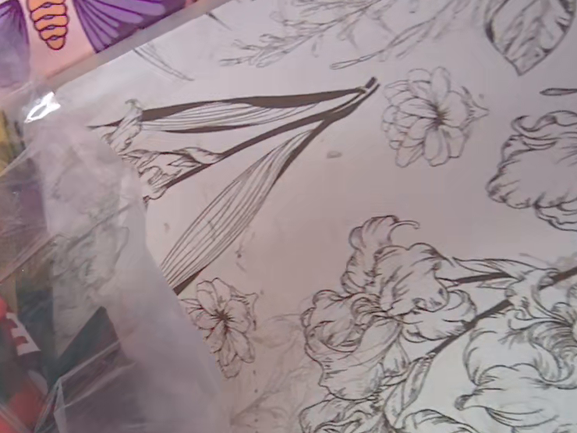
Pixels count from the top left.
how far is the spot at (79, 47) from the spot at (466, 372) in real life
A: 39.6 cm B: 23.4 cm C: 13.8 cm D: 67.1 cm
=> A: 39.6 cm
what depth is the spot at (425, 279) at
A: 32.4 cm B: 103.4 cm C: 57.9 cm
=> A: 32.4 cm
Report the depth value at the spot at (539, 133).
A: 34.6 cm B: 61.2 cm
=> A: 34.6 cm
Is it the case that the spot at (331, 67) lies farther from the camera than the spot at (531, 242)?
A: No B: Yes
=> B: Yes
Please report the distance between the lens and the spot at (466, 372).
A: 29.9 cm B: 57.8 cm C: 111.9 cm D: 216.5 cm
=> A: 29.9 cm
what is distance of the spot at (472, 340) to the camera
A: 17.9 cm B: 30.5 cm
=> B: 30.5 cm
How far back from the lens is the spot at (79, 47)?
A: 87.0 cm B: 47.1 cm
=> B: 47.1 cm
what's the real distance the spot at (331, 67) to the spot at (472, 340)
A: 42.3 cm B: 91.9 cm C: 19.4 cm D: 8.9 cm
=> C: 19.4 cm
